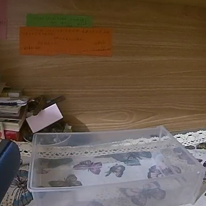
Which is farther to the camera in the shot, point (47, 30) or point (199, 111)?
point (199, 111)

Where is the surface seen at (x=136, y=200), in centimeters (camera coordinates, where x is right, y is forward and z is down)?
(4.6, 31.2, 14.4)

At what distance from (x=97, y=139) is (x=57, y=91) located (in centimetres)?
15.2

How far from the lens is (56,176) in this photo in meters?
0.405

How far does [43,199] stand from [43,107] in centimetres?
21.9

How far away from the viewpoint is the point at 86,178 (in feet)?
1.341

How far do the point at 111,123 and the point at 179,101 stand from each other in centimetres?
19.2

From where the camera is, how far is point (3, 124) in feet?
1.345

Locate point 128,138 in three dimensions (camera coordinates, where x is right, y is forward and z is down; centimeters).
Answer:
(5.2, 46.4, 7.3)

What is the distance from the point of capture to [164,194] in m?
0.318

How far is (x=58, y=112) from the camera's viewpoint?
463 millimetres

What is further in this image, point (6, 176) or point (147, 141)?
point (147, 141)

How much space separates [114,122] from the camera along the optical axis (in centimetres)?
57.3

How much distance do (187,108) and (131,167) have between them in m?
0.256

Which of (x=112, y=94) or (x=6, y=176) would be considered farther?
(x=112, y=94)

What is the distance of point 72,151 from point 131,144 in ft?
0.441

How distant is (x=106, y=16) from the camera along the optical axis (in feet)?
1.574

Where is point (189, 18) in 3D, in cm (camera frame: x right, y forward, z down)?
(21.6, 51.2, -20.7)

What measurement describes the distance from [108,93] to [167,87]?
154 mm

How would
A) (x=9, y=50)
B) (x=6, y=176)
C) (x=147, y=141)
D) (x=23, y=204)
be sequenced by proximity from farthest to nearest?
(x=147, y=141) → (x=9, y=50) → (x=23, y=204) → (x=6, y=176)

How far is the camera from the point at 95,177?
41.4cm

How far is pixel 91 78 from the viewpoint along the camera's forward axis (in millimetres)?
525

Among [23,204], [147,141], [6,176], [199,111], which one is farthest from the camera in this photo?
[199,111]
